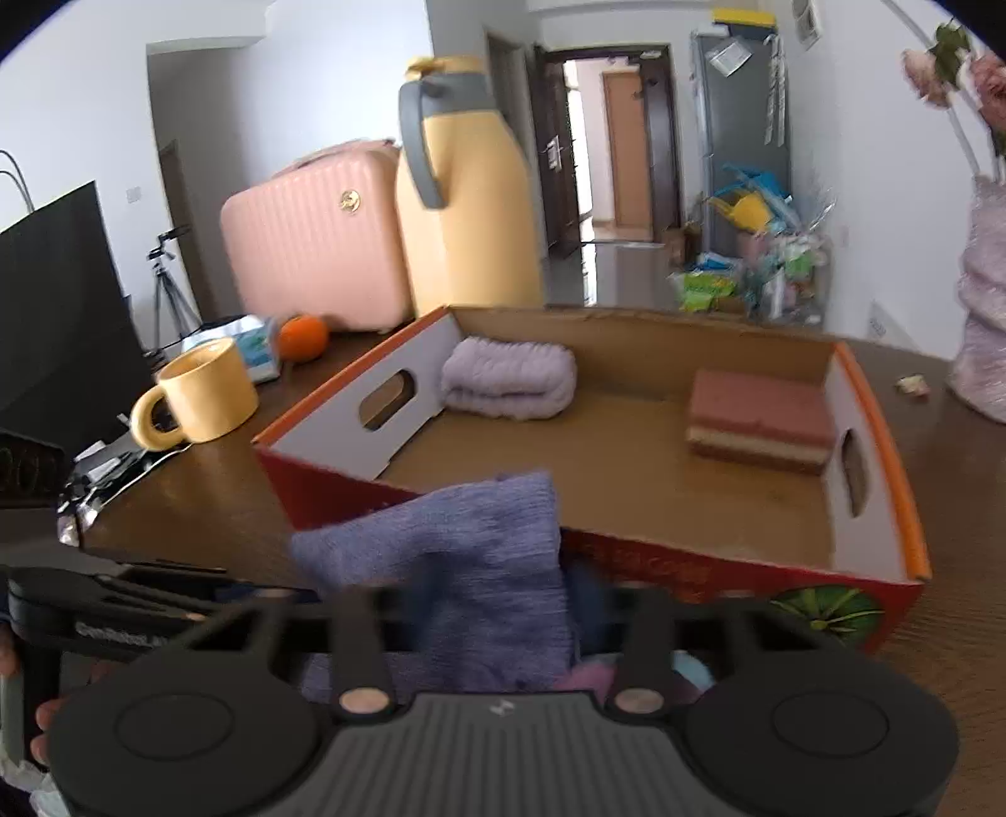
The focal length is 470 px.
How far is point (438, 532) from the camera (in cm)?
15.9
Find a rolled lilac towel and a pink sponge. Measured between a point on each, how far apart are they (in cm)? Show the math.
Rolled lilac towel: at (510, 378), depth ≈ 33.8 cm
Pink sponge: at (761, 422), depth ≈ 26.8 cm
Difference across the image ≈ 16.4 cm
Depth difference = 33.8 − 26.8 = 7.0 cm
Straight-line distance = √(difference across the image² + depth difference²) = √(16.4² + 7.0²) = 17.8 cm
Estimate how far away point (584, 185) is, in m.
4.148
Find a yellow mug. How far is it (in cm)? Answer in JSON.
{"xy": [202, 393], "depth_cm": 37.9}
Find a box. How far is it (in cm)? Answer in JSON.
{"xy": [629, 478], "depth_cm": 28.5}
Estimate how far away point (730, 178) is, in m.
2.148
